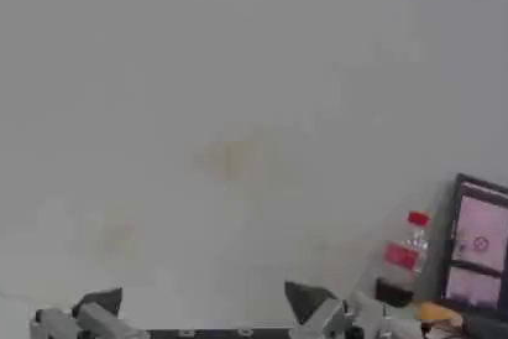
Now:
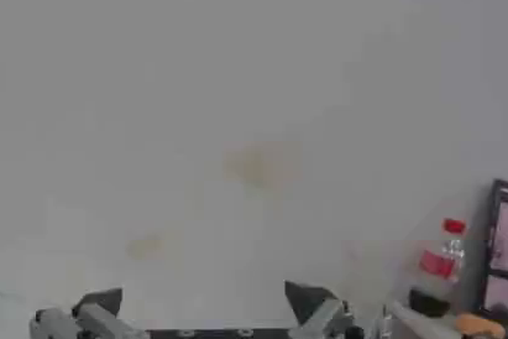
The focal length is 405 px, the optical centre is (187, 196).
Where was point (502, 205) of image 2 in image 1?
[464, 199]
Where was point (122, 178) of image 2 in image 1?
[94, 169]
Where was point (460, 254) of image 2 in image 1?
[423, 246]
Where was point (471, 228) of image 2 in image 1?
[434, 220]
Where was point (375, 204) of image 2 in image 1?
[343, 197]
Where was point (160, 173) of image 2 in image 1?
[132, 165]
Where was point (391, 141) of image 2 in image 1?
[359, 136]
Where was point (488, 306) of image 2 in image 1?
[449, 296]
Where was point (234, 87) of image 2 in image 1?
[206, 79]
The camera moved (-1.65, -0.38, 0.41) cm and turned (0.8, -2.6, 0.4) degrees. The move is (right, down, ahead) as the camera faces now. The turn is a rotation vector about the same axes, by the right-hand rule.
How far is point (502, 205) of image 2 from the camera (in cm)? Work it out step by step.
Match in image 1: (464, 199)
Lens distortion: too large to triangulate
Estimated depth ≈ 70.6 cm
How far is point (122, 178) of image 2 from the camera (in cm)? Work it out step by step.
Match in image 1: (94, 169)
Lens distortion: small
Corrected for the turn = (94, 169) rotated by (-0.8, 2.6, -0.4) degrees = (113, 175)
Disparity in x = 113 - 122 = -9 px, too small to triangulate
Estimated depth ≈ 67.3 cm
